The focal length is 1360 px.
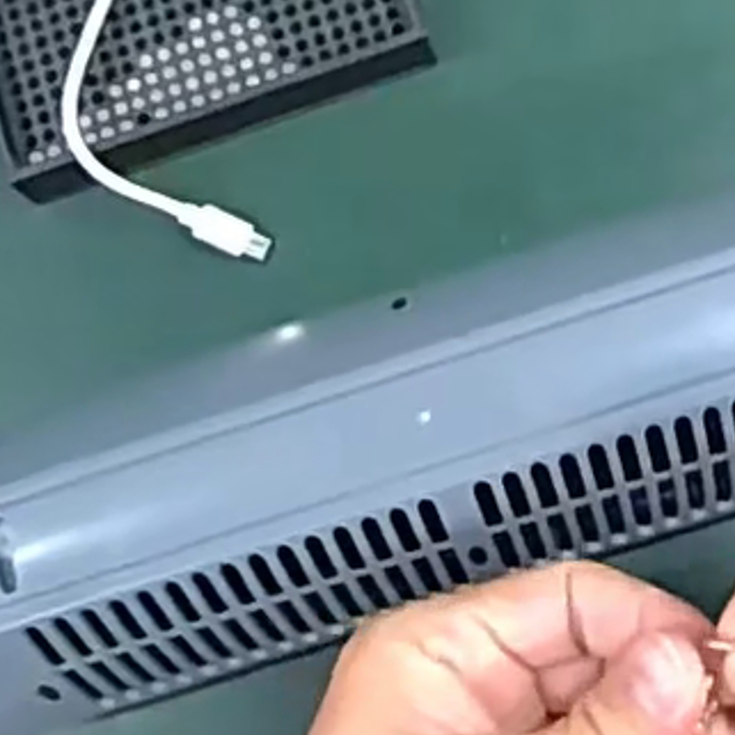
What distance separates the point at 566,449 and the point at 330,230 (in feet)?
0.425

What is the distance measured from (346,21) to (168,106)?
6.1 cm

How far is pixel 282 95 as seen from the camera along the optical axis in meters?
0.423

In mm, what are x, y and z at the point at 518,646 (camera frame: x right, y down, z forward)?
(35, 65, 316)

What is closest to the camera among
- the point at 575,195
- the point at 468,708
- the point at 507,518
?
the point at 468,708

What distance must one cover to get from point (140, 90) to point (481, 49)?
10.7 centimetres

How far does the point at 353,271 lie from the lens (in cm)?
42.2

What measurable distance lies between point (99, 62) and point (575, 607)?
0.228m

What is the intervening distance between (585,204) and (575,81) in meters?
0.039

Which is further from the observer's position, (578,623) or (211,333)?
(211,333)

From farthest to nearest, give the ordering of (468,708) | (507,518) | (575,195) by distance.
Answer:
(575,195) > (507,518) > (468,708)

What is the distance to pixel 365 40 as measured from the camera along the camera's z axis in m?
0.415

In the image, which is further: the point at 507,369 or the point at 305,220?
the point at 305,220

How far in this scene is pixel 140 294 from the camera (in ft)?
1.433

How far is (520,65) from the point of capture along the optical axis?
0.422 m

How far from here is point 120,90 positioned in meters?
0.426

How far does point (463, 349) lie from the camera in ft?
1.080

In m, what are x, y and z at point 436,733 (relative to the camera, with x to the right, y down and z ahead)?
(0.015, 0.080, 0.302)

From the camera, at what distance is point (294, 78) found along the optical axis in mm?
421

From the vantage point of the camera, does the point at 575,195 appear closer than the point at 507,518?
No

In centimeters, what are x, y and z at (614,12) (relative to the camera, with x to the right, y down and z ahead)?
(7.7, -11.1, 41.7)

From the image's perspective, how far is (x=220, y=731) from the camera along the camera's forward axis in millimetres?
426
